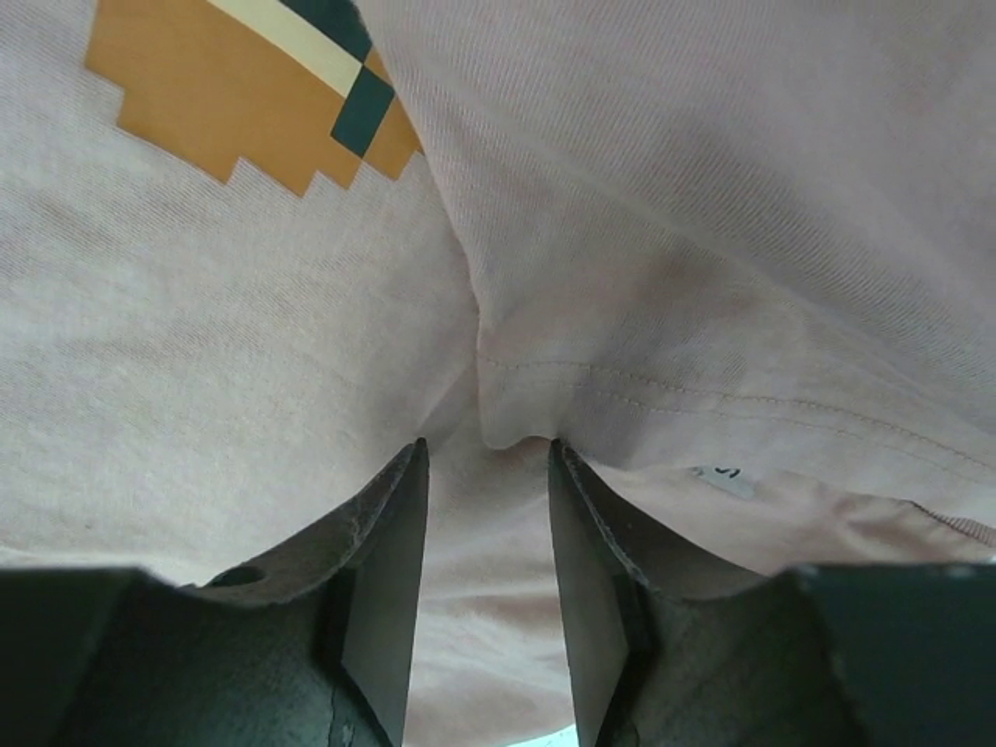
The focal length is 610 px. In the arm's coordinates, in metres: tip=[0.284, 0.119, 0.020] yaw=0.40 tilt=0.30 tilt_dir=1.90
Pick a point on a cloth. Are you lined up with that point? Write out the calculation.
Cloth: pixel (687, 240)
Where the gripper would land: (486, 450)
Gap right in the image ≈ 0.040 m
Gap up in the image ≈ 0.056 m
Image right, in the arm's axes = (cos(yaw), sin(yaw)) = (cos(0.40), sin(0.40)) = (0.921, 0.389)
Image up, in the arm's axes = (-sin(yaw), cos(yaw)) = (-0.389, 0.921)
Move = gap right × image right + gap up × image up = 0.040 × (0.921, 0.389) + 0.056 × (-0.389, 0.921) = (0.015, 0.067) m
Goal = tip + move = (0.284, 0.119) + (0.015, 0.067) = (0.299, 0.186) m
Distance to move = √(0.015² + 0.067²) = 0.069 m
Lined up (within 0.02 m)? 0.069 ≥ 0.02, so no
